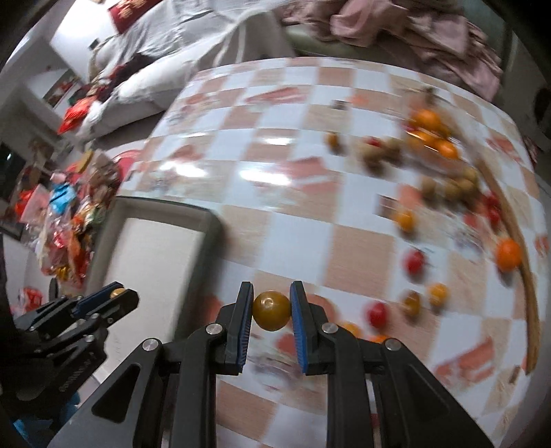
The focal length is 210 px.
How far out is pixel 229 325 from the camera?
79 mm

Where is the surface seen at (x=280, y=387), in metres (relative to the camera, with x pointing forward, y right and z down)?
(0.165, 0.009, 0.146)

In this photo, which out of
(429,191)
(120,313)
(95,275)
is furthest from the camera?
(95,275)

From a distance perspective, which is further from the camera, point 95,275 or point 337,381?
point 95,275

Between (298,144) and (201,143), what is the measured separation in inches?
6.11

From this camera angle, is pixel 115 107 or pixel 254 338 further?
pixel 115 107

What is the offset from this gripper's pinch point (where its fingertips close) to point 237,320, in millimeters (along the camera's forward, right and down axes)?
(-48, -15, -2)

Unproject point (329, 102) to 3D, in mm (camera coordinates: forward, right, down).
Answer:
(266, 89, -201)

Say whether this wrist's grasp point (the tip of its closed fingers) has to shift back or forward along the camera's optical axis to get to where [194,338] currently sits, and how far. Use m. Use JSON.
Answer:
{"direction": "back", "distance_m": 0.062}

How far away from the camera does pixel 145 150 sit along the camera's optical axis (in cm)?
35.1

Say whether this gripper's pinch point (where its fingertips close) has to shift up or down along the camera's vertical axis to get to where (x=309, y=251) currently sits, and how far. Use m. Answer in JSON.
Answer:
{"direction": "up", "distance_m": 0.020}

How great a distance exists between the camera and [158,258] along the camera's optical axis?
0.24 meters

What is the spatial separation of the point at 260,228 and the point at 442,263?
0.20 m

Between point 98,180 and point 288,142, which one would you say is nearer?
point 288,142

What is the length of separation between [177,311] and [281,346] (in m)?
0.10

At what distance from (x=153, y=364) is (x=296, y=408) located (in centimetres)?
17.3

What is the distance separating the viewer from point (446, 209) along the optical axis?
0.573 ft

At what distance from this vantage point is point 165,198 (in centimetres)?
28.3

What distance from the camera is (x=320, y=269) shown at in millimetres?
195

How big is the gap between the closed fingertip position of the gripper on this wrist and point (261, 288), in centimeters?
7.6

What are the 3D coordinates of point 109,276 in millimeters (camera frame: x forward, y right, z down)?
(263, -257, 66)

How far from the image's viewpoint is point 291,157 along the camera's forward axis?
246mm

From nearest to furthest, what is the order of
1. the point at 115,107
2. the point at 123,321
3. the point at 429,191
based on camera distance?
1. the point at 429,191
2. the point at 123,321
3. the point at 115,107

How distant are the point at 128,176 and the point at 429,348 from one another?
20.72 inches

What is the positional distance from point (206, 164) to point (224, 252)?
5.39 inches

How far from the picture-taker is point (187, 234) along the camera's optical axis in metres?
0.25

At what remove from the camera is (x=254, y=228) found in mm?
227
